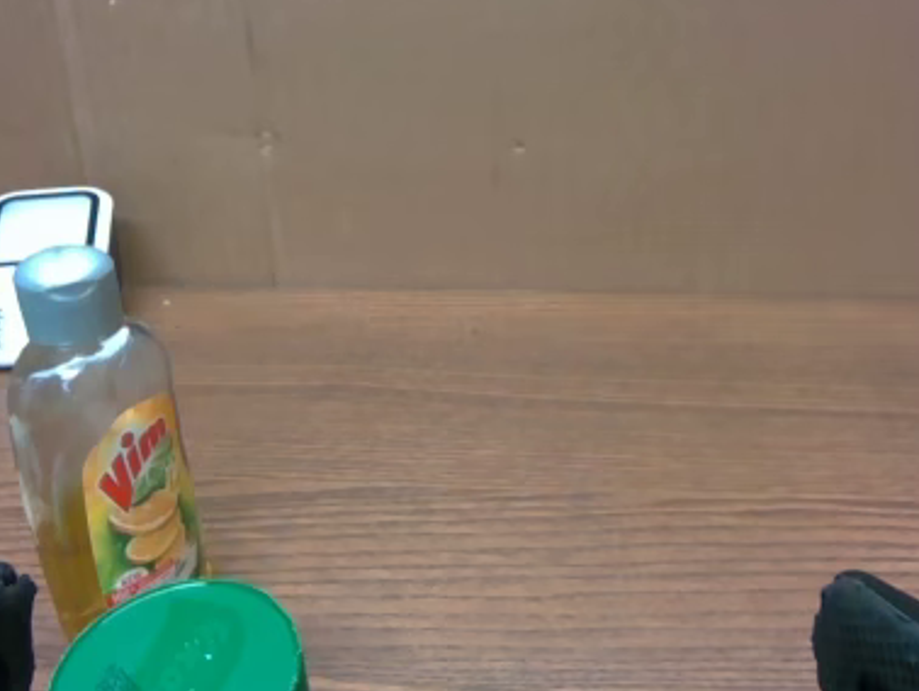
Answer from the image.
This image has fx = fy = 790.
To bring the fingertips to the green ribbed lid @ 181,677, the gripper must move 6.9 cm to the left, 10.1 cm down and 7.6 cm forward.
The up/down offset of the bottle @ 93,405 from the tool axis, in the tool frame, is 6.4 cm down.
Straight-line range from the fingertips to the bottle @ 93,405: 20.3 cm.
